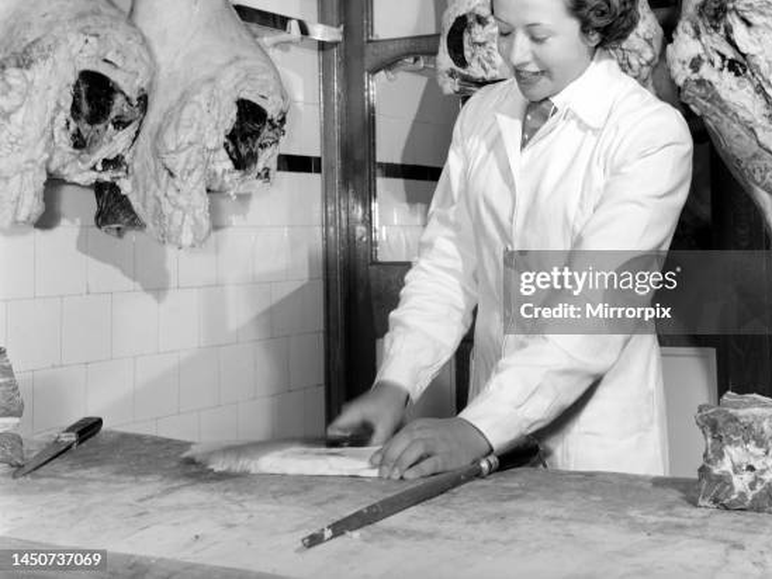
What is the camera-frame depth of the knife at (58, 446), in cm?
212.0
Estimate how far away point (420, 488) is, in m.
1.64
